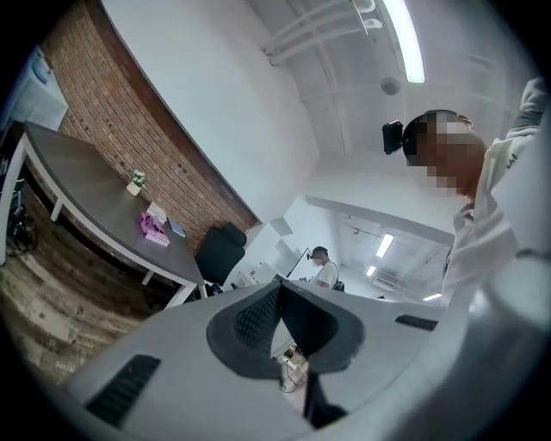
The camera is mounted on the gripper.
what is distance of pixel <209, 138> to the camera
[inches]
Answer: About 38.7 inches.
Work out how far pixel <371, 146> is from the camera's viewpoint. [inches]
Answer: About 63.5 inches.
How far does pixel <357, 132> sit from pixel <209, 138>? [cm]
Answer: About 200.7 centimeters.
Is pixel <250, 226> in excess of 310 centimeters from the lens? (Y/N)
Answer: N.
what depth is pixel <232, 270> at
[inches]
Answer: About 58.9 inches.
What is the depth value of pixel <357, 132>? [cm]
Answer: About 158.1 centimeters.
